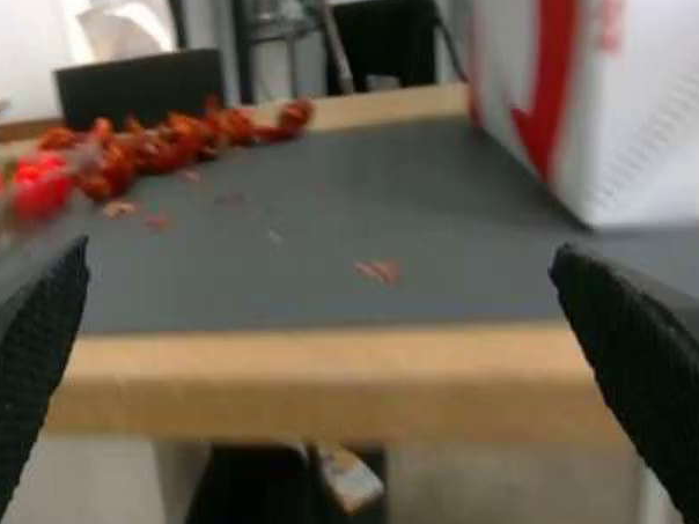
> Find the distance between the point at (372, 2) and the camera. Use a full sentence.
The distance from the camera to the point at (372, 2) comes out to 2.745m.
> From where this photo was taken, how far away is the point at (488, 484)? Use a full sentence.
From the viewpoint of this photo, the point at (488, 484) is 1.384m away.
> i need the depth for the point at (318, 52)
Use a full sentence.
The point at (318, 52) appears at a camera distance of 2.645m.
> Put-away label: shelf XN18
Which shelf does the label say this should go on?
Shelf XN18
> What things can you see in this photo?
I can see a table with a grey top and a light edge, a string of dried-looking reddish-orange items, a bright red item, small reddish scraps, a white box-like object with red markings, and two black gripper fingers.
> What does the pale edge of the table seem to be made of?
It seems to be made of light-coloured wood.
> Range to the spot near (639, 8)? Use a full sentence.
The spot near (639, 8) lies at roughly 0.276m from the camera.
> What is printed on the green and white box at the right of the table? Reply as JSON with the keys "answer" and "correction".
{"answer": "a large red marking", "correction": "The box-like object is red and white, not green and white."}
